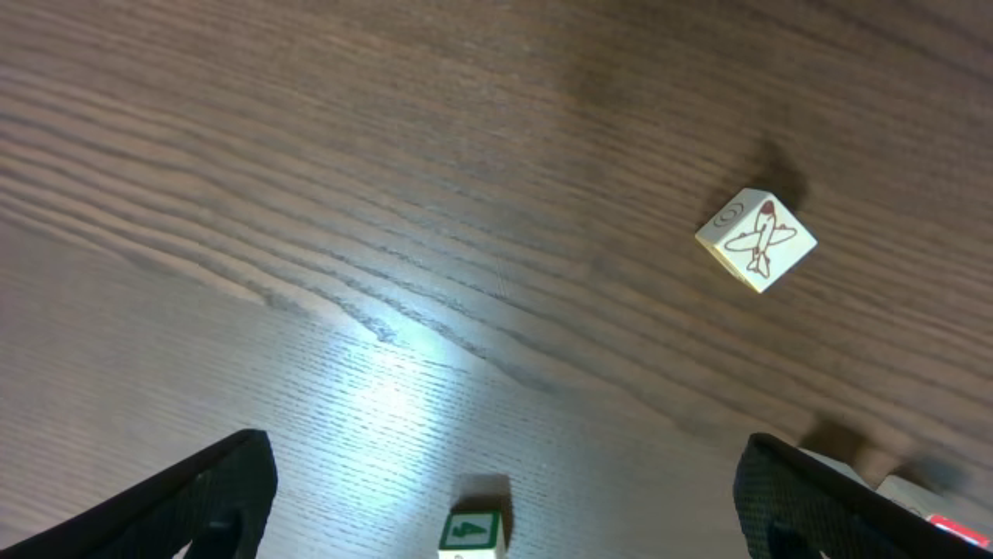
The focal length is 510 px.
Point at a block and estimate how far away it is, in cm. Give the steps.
Pixel: (756, 239)
Endpoints: (724, 206), (786, 269)
Size in the image = √((786 - 724)² + (269 - 206)²) = 88 px
Physical size ≈ 3.7 cm
Depth = focal length × physical size / size in the image = 510 × 3.7 / 88 = 21.4 cm
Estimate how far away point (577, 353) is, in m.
0.25
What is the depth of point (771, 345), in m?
0.24
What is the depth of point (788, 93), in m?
0.22
